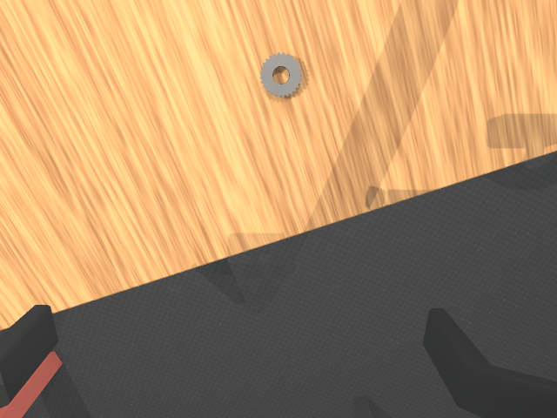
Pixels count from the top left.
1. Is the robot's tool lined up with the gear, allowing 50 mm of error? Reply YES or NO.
NO.
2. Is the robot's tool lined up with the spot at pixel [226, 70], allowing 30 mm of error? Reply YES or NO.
NO.
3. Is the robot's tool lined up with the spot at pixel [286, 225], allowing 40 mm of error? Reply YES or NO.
NO.
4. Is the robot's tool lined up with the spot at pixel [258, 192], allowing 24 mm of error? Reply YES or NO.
NO.
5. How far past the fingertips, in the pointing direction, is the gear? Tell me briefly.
286 mm or so.
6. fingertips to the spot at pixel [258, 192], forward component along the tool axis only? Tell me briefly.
298 mm.
